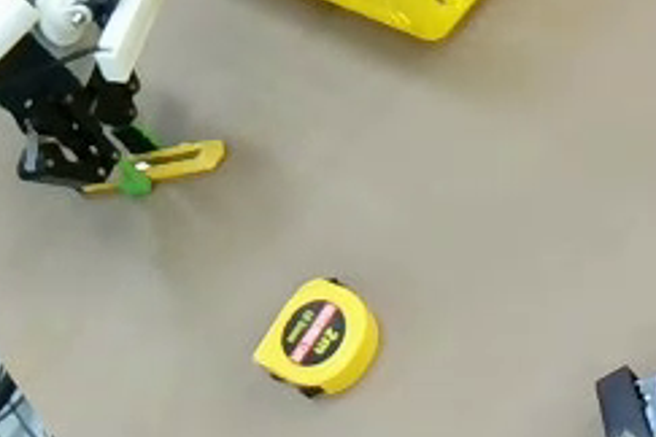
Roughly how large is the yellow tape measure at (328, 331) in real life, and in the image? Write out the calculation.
Actual span ≈ 5.6 cm
Edge pixels: (296, 384), (352, 294)
Span in pixels = √((352 − 296)² + (384 − 294)²) = 106 px
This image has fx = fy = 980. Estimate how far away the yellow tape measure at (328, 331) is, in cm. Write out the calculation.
Depth = focal length × actual span / span in pixels = 980 × 5.6 / 106 = 51.8 cm
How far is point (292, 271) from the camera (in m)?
0.584
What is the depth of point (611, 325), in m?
0.461
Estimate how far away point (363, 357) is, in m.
0.510
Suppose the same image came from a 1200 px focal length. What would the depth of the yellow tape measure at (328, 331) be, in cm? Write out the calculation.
Depth = focal length × actual span / span in pixels = 1200 × 5.6 / 106 = 63.4 cm
